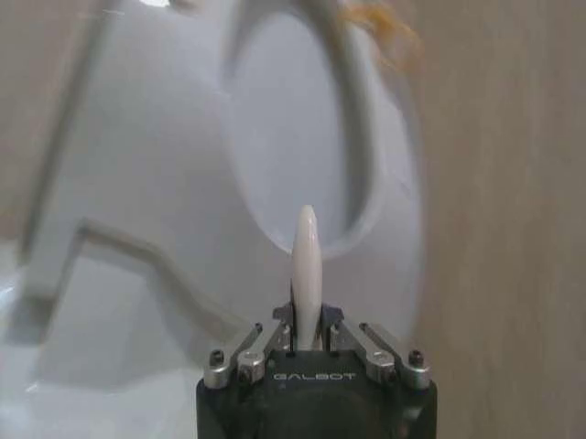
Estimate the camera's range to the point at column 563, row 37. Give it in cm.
Its depth is about 58.7 cm.
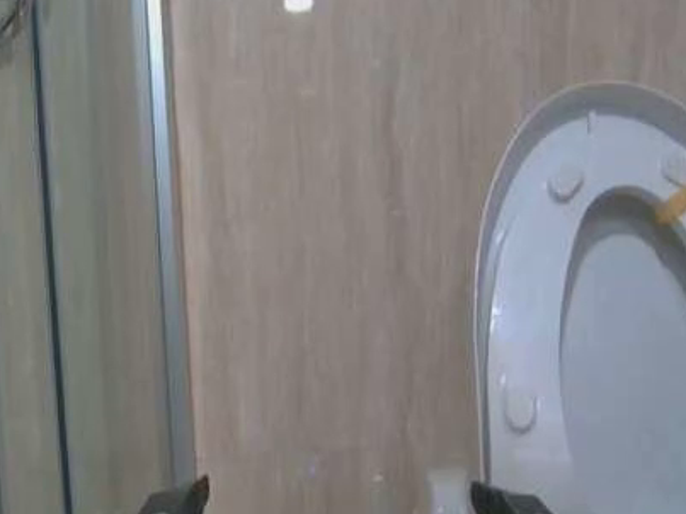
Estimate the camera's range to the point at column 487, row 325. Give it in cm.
Its depth is about 62.4 cm.
